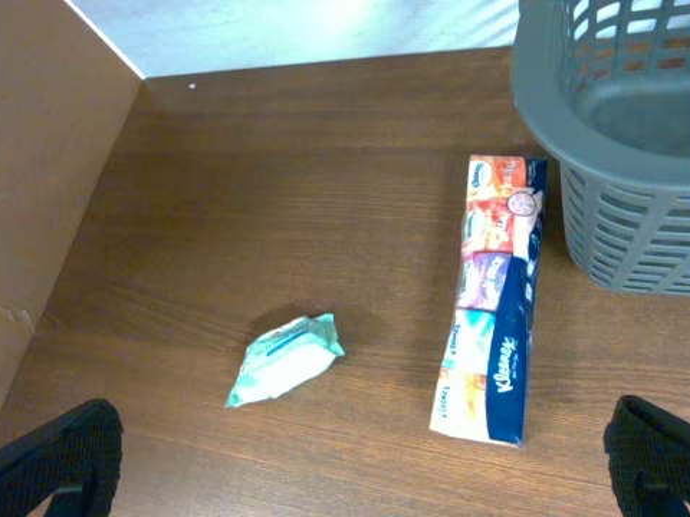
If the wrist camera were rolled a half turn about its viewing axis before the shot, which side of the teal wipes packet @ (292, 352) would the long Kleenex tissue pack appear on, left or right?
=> left
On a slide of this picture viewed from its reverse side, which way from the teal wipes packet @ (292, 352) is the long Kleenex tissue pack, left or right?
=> left
